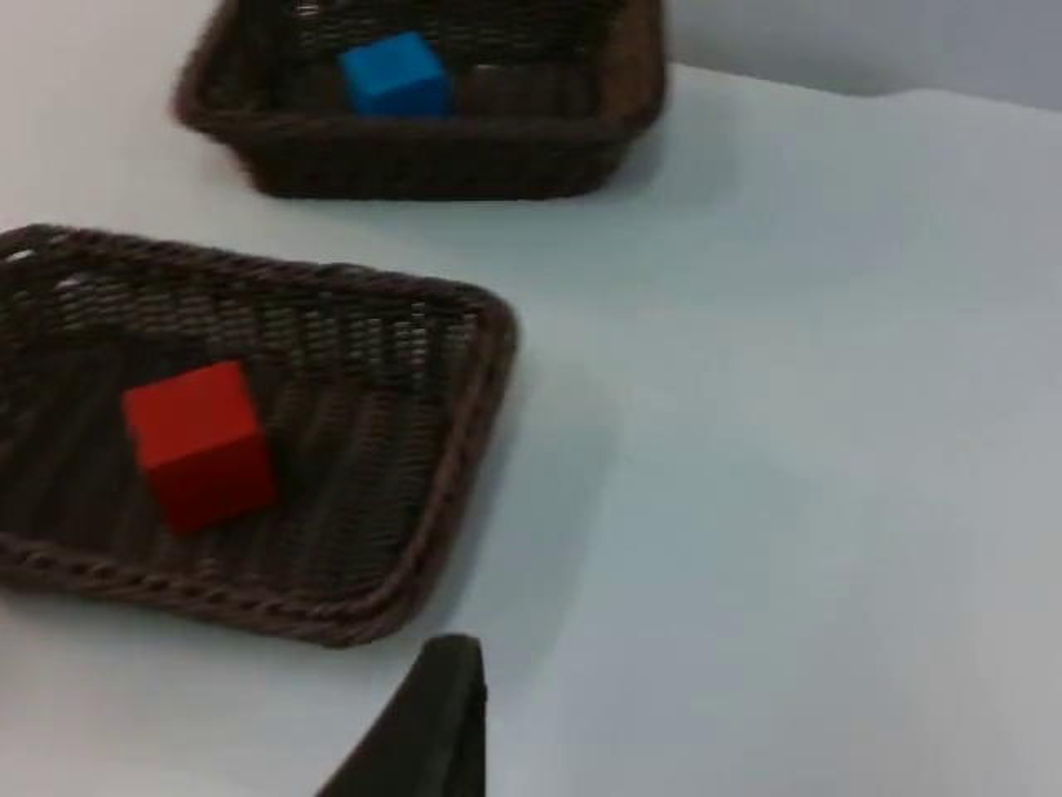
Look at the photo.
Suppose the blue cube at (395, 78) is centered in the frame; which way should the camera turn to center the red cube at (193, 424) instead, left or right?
Left

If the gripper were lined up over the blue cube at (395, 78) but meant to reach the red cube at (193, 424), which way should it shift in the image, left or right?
Left

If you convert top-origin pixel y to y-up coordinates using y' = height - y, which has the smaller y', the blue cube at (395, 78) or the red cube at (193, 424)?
The red cube

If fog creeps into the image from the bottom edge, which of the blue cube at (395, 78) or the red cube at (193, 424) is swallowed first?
The red cube

